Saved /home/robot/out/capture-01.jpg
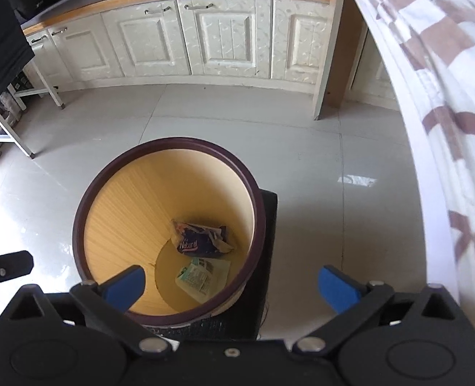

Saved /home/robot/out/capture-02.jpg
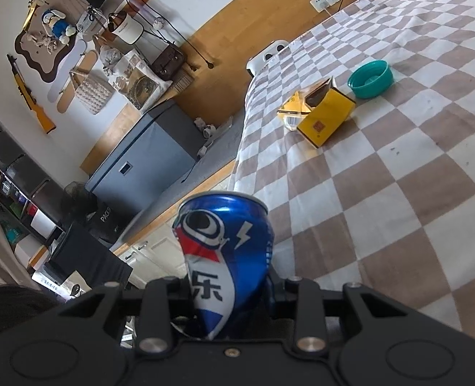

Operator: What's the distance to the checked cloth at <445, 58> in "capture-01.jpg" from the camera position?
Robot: about 0.100 m
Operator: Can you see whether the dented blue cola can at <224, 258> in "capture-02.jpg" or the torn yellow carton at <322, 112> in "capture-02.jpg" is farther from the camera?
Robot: the torn yellow carton
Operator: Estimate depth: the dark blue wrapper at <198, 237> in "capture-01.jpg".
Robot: about 0.515 m
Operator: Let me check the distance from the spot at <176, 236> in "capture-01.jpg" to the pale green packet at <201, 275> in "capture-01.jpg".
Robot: about 0.099 m
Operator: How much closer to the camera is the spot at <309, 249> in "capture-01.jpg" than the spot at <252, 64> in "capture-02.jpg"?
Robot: 0.293 m
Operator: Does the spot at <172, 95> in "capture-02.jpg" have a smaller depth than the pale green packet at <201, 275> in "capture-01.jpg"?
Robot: no
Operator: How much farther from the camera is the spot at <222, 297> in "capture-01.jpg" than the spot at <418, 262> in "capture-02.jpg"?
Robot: 0.163 m
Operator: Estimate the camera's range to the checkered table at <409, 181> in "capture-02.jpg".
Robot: about 0.130 m
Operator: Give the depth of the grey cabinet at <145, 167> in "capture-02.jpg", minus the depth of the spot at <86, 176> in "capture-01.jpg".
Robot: 0.484 m
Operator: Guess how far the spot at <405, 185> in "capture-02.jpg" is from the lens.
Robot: about 0.130 m
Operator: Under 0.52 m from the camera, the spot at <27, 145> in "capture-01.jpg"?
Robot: no
